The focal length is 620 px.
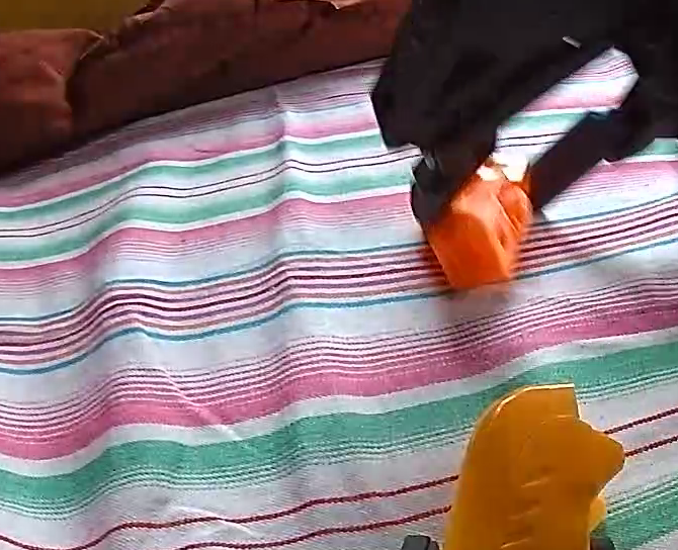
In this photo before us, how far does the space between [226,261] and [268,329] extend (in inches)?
1.87

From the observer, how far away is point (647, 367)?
0.154 m

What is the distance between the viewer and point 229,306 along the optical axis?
0.665ft

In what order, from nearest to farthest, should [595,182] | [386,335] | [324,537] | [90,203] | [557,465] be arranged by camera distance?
1. [557,465]
2. [324,537]
3. [386,335]
4. [595,182]
5. [90,203]

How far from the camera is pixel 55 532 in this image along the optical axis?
135mm

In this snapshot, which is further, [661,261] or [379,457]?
[661,261]

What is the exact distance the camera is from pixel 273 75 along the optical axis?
386 mm

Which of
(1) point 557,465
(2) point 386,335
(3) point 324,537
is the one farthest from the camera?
(2) point 386,335

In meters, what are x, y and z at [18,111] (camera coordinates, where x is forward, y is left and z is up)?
(0.333, 0.198, 0.104)

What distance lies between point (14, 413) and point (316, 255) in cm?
11.4

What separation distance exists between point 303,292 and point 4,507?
4.37 inches

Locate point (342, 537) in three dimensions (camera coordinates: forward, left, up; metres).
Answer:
(0.125, 0.001, -0.055)

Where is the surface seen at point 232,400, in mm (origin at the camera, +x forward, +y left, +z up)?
(166, 30, -33)

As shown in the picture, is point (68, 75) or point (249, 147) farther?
point (68, 75)

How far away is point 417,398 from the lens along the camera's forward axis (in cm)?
15.7

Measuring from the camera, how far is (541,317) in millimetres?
178

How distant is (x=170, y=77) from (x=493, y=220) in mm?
249

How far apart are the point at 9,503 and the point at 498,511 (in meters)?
0.125

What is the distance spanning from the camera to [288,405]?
16.0cm

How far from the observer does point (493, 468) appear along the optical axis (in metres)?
0.103

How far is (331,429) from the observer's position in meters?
0.151

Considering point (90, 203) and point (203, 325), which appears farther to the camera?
point (90, 203)

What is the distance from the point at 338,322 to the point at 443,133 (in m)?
0.063
